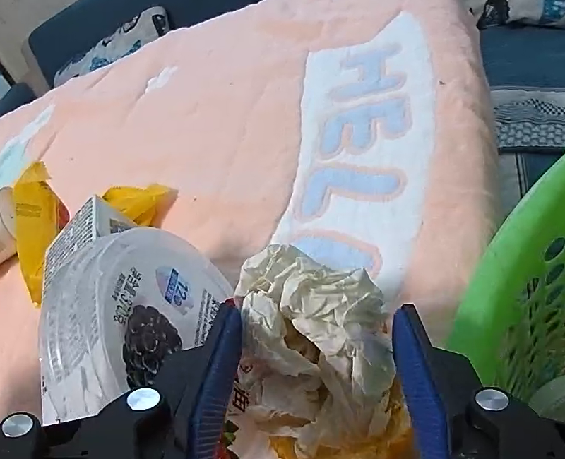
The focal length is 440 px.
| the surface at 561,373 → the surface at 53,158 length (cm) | 51.1 |
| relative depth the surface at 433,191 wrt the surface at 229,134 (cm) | -10.4 |
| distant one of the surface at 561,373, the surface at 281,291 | surface at 561,373 |
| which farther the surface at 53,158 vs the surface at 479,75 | surface at 53,158 |
